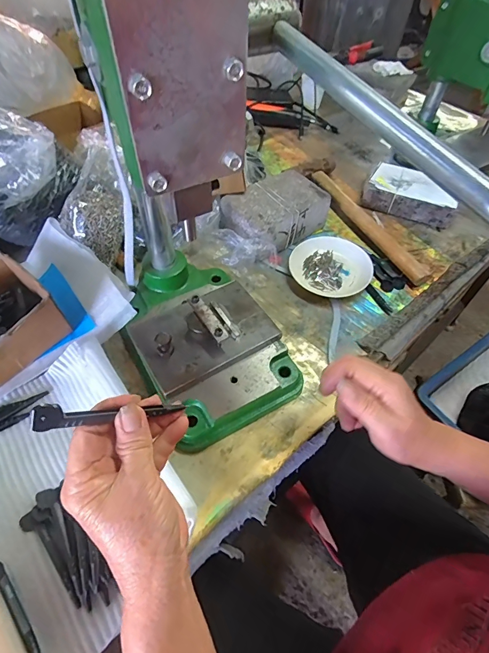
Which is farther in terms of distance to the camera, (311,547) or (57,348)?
(311,547)

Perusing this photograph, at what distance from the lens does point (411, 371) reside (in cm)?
106.8

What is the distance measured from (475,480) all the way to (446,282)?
0.312m

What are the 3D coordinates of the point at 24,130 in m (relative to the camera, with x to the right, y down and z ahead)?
(-0.265, -0.236, 0.444)

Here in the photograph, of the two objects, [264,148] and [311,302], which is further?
[264,148]

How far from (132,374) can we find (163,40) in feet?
1.130

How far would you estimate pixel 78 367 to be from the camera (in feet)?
1.373

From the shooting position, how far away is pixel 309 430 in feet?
1.327

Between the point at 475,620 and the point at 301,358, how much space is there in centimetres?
28.4

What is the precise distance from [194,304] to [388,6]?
1.744 meters

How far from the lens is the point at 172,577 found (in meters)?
0.217

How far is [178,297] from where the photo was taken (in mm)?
473

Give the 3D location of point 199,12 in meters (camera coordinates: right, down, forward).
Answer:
(-0.022, -0.156, 0.184)

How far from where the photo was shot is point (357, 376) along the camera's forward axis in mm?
308

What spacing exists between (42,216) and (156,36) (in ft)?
1.329

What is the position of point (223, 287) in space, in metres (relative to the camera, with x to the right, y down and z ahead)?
(-0.027, -0.049, 0.466)

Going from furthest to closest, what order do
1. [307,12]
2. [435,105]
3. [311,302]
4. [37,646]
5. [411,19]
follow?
1. [411,19]
2. [307,12]
3. [435,105]
4. [311,302]
5. [37,646]

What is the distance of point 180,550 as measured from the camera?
0.760 feet

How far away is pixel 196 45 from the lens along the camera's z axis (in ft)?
0.639

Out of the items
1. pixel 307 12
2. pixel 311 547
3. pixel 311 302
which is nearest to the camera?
pixel 311 302

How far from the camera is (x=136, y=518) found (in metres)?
0.214

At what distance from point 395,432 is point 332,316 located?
23.6cm

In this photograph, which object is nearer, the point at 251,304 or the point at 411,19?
the point at 251,304
